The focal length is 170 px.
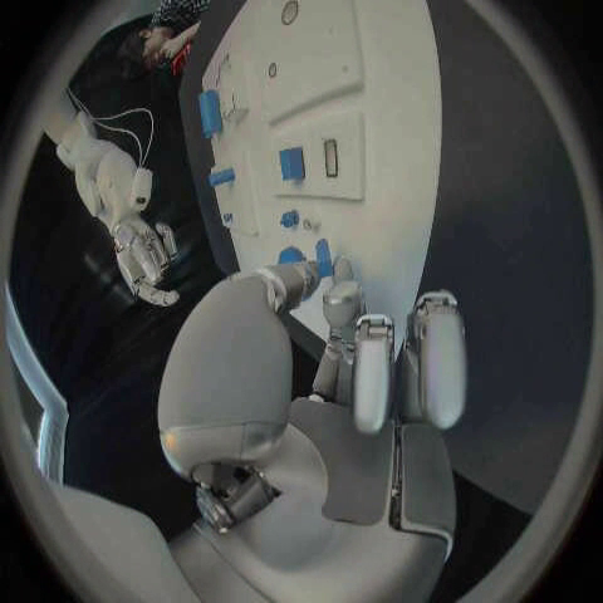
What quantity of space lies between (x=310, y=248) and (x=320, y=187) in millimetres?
65

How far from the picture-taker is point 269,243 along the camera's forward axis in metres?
0.262

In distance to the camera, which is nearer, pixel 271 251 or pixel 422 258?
pixel 422 258

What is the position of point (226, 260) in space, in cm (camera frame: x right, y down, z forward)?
(-23.1, -9.7, 46.9)

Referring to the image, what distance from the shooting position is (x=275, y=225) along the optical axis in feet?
0.754

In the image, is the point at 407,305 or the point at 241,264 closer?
the point at 407,305

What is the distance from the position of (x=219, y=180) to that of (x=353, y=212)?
0.680 feet

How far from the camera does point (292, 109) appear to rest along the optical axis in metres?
0.121

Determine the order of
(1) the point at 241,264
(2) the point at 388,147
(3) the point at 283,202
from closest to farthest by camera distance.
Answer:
(2) the point at 388,147 < (3) the point at 283,202 < (1) the point at 241,264

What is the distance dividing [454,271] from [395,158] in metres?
0.087

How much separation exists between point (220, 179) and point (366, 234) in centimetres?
22.2

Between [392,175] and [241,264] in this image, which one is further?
[241,264]

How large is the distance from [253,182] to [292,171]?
0.350 ft

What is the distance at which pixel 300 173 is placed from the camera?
0.147 meters

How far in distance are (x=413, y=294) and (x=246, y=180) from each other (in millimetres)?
249

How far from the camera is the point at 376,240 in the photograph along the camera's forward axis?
5.68 inches

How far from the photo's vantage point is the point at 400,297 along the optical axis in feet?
0.499

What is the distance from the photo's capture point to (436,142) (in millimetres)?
78

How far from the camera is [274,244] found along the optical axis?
9.99 inches

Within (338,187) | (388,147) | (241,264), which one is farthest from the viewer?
(241,264)

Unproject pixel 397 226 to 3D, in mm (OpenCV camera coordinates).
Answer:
(77, -50, 125)

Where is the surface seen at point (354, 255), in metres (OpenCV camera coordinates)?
(0.051, -0.037, 0.167)

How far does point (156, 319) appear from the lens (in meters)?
0.933
